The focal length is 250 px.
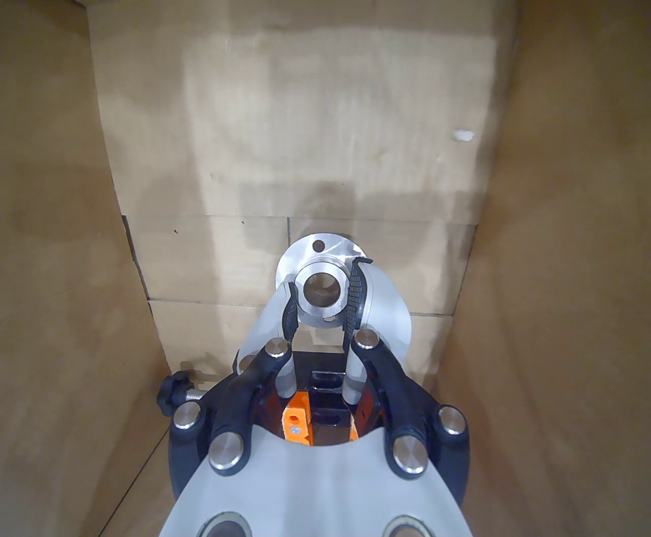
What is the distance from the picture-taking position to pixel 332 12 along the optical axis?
104mm

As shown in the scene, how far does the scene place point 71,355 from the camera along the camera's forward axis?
130mm

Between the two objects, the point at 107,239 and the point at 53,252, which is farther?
the point at 107,239

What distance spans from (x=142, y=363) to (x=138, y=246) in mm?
88

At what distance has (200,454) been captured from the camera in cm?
6.3

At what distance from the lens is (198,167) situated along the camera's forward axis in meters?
0.14

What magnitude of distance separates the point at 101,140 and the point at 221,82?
0.273 ft

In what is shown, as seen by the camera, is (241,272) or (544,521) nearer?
(544,521)

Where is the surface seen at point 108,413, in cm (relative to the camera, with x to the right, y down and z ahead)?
(-13.6, 8.8, 15.4)

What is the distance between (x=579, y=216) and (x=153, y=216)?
0.21 meters

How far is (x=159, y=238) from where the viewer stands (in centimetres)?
16.3

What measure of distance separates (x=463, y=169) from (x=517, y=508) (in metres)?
0.16

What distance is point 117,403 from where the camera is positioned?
0.529 ft

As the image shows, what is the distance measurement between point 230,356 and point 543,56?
252 millimetres

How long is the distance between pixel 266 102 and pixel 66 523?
0.25m

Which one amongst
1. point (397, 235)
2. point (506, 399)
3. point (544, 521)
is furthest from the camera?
point (397, 235)

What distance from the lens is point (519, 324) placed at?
10.2cm

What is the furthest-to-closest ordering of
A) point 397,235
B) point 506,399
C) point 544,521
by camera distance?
point 397,235 > point 506,399 > point 544,521

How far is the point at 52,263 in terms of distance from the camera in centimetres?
11.9

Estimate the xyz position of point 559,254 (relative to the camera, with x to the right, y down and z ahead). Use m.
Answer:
(0.085, -0.008, 0.082)

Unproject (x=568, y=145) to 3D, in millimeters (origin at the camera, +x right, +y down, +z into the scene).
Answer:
(86, -45, 76)

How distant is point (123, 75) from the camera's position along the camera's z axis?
12.3cm

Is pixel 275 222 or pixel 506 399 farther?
pixel 275 222
